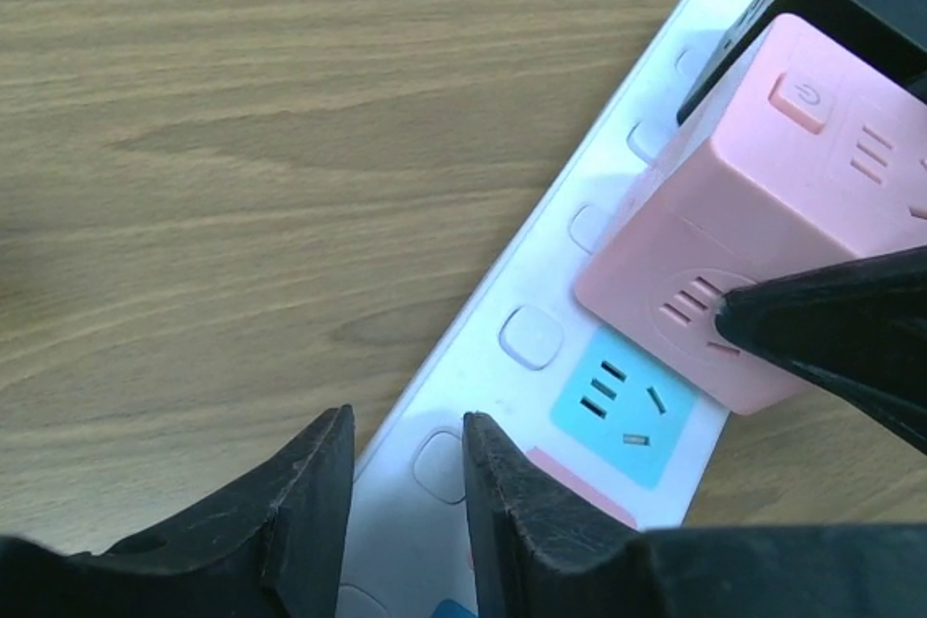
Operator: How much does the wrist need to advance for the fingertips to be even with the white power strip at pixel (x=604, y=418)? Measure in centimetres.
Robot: 1.0 centimetres
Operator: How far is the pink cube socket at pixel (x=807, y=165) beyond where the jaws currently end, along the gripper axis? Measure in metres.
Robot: 0.025 metres
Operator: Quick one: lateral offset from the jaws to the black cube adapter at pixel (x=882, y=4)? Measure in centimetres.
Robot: 11.7 centimetres right
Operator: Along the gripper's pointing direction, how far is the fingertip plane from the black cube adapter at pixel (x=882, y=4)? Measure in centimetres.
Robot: 8.3 centimetres
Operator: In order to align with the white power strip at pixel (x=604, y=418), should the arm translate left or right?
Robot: right
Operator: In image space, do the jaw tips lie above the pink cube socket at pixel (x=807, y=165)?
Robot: no
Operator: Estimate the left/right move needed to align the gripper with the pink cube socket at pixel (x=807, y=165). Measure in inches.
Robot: 3.1 inches right
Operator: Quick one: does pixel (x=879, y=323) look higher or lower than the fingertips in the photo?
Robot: higher
